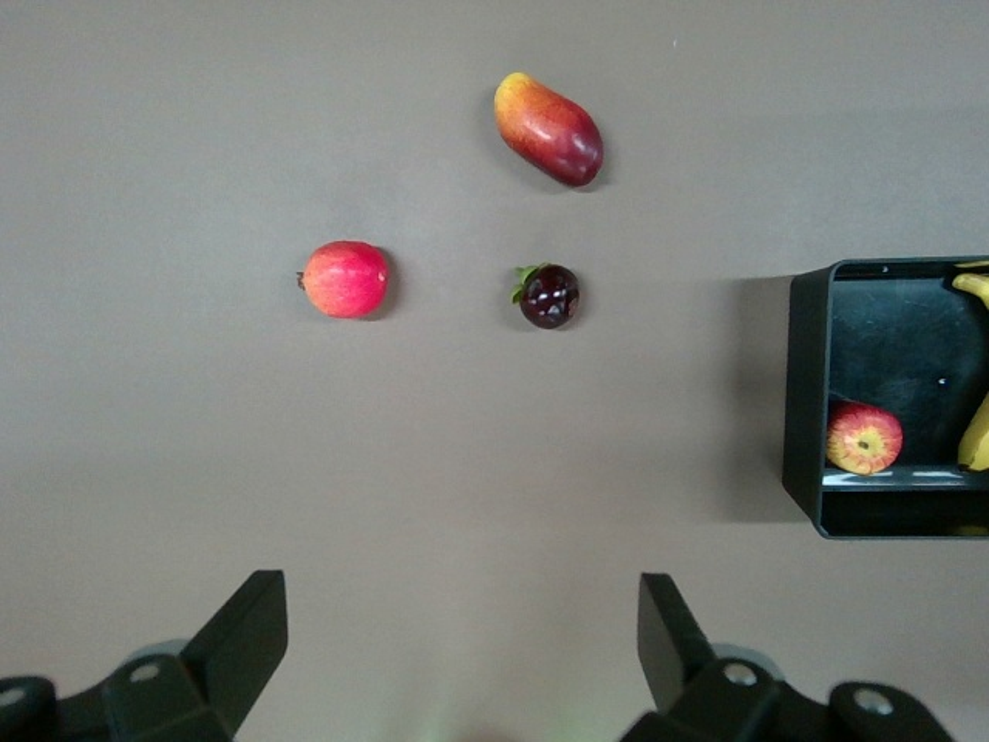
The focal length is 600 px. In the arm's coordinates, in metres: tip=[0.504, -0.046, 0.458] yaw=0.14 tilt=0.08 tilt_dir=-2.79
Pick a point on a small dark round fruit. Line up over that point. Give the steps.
Small dark round fruit: at (550, 289)
Spot straight below the gripper: (523, 390)
Offset right in the image ≈ 0.029 m
Offset up in the image ≈ 0.101 m
Image right, in the arm's axes = (cos(yaw), sin(yaw)) = (cos(0.14), sin(0.14)) = (0.990, 0.140)
Image up, in the arm's axes = (-sin(yaw), cos(yaw)) = (-0.140, 0.990)
Move = offset right × image right + offset up × image up = 0.029 × (0.990, 0.140) + 0.101 × (-0.140, 0.990) = (0.015, 0.104) m
Target = tip + move = (0.504, -0.046) + (0.015, 0.104) = (0.519, 0.058) m
Length of the move = √(0.015² + 0.104²) = 0.105 m
Lined up before moving (within 0.02 m)? 0.105 ≥ 0.02, so no
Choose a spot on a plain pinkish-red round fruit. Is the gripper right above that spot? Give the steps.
Plain pinkish-red round fruit: at (345, 277)
Spot straight below the gripper: (523, 390)
Offset right in the image ≈ -0.160 m
Offset up in the image ≈ 0.117 m
Image right, in the arm's axes = (cos(yaw), sin(yaw)) = (cos(0.14), sin(0.14)) = (0.990, 0.140)
Image up, in the arm's axes = (-sin(yaw), cos(yaw)) = (-0.140, 0.990)
Move = offset right × image right + offset up × image up = -0.160 × (0.990, 0.140) + 0.117 × (-0.140, 0.990) = (-0.175, 0.093) m
Target = tip + move = (0.504, -0.046) + (-0.175, 0.093) = (0.329, 0.047) m
Length of the move = √((-0.175)² + 0.093²) = 0.198 m
Lined up (within 0.02 m)? 0.198 ≥ 0.02, so no
